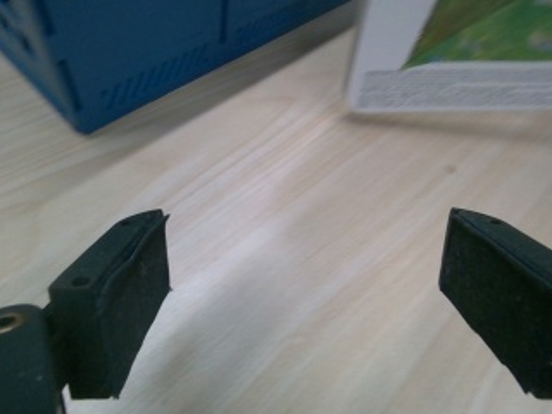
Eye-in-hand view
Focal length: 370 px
**Question:** From this vantage point, how far off is the surface at (23, 181)? I need it in cm.
**Answer:** 15.2 centimeters

**Question:** The surface at (26, 123) from the surface at (23, 181), distance? I need it in cm.
**Answer:** 3.3 centimeters

**Question:** Of the surface at (145, 319) and the green cover seen at (497, 59), which one is farther from the camera?
**Answer:** the green cover seen at (497, 59)

**Question:** How far apart are the green cover seen at (497, 59) and the surface at (145, 319) in real space, point to point? I need it in cm.
**Answer:** 18.5 centimeters

**Question:** Which lies at the greater depth: the surface at (200, 240) or the surface at (163, 97)?
**Answer:** the surface at (163, 97)

**Question:** Depth to the surface at (307, 254), please. I need it in cm.
**Answer:** 15.9 centimeters

**Question:** At what distance from the camera does the surface at (26, 123) appear? I need it in cm.
**Answer:** 16.8 centimeters

**Question:** Camera distance of the surface at (138, 64)? I need it in cm.
**Answer:** 16.3 centimeters

